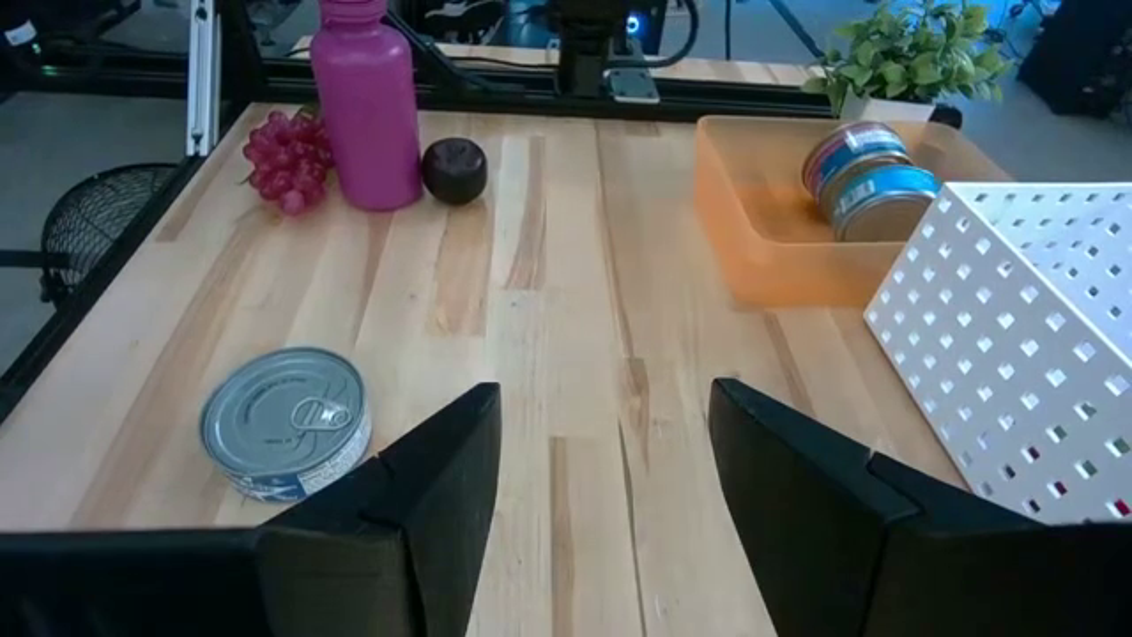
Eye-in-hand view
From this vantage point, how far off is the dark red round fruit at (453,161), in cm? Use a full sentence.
The camera sees the dark red round fruit at (453,161) at a depth of 48.0 cm.
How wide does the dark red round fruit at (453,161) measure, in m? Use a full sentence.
Side to side, the width of the dark red round fruit at (453,161) is about 0.055 m.
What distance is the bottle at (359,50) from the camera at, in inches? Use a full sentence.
The range from the camera to the bottle at (359,50) is 16.0 in.
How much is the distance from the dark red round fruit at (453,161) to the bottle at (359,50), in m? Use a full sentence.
The segment joining the dark red round fruit at (453,161) and the bottle at (359,50) has a length of 0.109 m.
